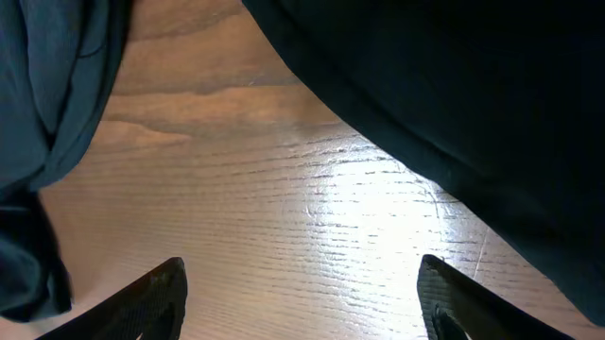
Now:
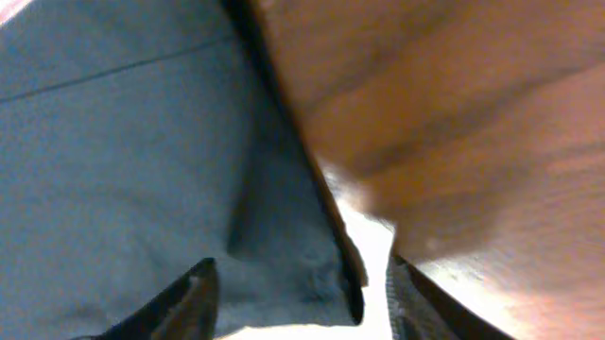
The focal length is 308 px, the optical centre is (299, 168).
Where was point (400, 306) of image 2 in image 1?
on the gripper
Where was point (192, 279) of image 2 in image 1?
on the gripper
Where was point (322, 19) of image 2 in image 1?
out of view
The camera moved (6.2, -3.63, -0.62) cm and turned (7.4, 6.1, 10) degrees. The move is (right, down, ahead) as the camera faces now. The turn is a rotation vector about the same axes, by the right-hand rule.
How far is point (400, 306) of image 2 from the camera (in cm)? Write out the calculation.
Same point in image 1: it moves with the camera, so can't triangulate
Depth by eye ≈ 8.2 cm
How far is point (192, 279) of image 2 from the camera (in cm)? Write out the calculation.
Same point in image 1: it moves with the camera, so can't triangulate
Depth by eye ≈ 7.6 cm
